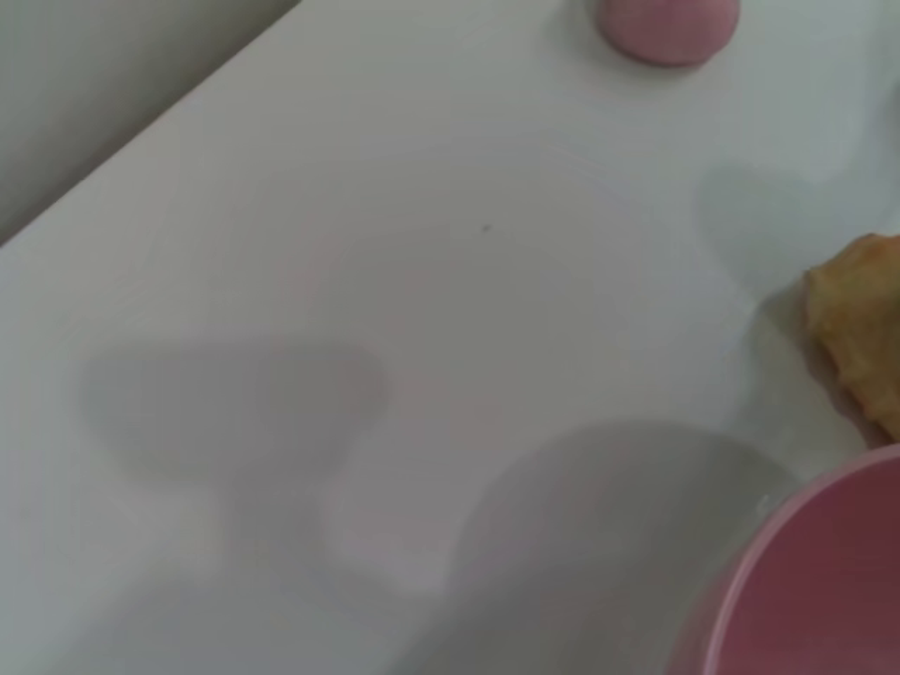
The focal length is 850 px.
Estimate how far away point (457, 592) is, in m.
0.295
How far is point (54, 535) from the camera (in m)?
0.296
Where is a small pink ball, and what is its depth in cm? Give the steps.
Pixel: (665, 30)
Edge pixels: (601, 33), (733, 33)
Size in the image = 733 - 601 = 132 px
Real size ≈ 5.6 cm
Distance from the camera = focal length · real size / size in the image = 850 · 5.6 / 132 = 36.1 cm
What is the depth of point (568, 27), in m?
0.394
